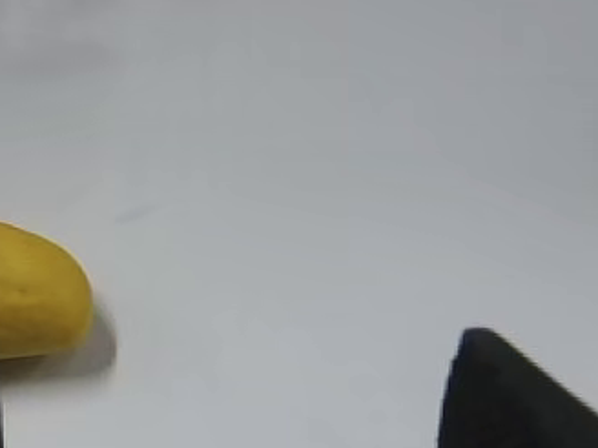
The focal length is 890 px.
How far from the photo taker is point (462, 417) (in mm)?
114

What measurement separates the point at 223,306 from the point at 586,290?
6.29 inches

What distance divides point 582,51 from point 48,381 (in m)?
0.335

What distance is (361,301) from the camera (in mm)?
400

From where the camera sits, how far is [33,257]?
0.341 metres

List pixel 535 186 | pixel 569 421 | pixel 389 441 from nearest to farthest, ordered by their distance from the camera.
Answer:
pixel 569 421
pixel 389 441
pixel 535 186

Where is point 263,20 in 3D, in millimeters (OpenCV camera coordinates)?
(-21, -119, 524)

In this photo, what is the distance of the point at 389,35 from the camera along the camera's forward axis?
0.516 metres

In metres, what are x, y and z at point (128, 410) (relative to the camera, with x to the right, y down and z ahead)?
(-0.070, 0.076, 0.362)

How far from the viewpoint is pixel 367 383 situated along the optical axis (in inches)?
14.68

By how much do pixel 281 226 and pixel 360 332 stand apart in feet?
0.226

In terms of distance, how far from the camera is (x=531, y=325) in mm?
393

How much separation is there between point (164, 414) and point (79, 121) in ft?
0.608

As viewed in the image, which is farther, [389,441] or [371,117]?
[371,117]

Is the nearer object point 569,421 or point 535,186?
point 569,421

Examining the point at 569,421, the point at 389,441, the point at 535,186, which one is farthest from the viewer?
the point at 535,186

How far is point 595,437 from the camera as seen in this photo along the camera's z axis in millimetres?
93

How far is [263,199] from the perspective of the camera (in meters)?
0.439

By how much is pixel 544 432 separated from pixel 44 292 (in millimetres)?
273

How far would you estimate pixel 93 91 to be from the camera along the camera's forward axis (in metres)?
0.488

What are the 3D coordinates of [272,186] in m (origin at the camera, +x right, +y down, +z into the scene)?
(-0.013, -0.019, 0.444)

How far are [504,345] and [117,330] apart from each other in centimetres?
29.4
